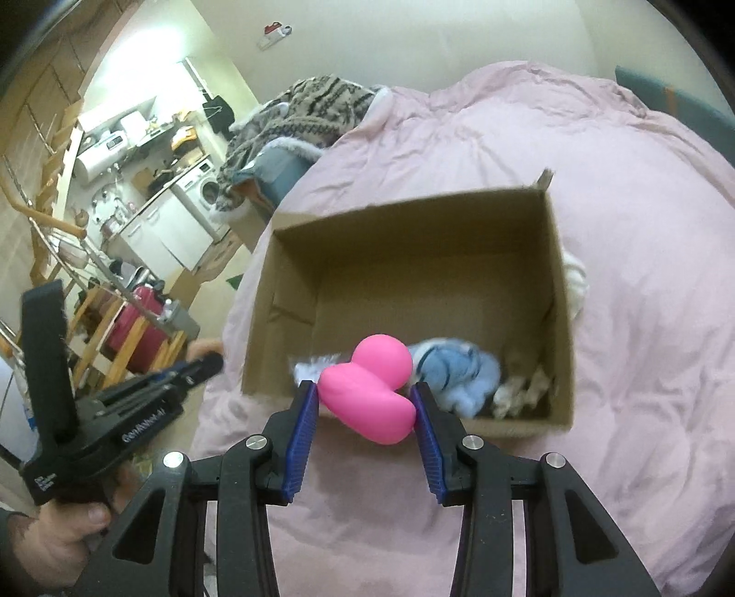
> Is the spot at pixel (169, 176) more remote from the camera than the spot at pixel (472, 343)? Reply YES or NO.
YES
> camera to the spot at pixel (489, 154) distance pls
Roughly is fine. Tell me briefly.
Approximately 56 centimetres.
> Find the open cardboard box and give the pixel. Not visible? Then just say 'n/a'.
(557, 294)
